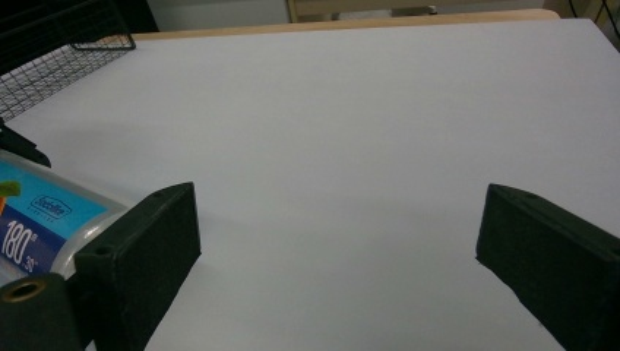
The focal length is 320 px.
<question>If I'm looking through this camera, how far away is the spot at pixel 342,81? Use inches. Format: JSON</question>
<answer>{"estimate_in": 12.2}</answer>
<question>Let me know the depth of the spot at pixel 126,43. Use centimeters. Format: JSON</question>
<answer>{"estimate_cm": 52.1}</answer>
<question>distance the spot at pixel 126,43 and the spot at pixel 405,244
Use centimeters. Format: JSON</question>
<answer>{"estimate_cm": 56.1}</answer>
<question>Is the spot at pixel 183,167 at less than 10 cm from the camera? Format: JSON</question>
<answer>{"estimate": false}</answer>
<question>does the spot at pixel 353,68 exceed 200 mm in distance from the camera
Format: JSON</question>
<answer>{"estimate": true}</answer>
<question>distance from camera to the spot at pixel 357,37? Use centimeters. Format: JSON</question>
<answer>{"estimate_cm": 38.8}</answer>
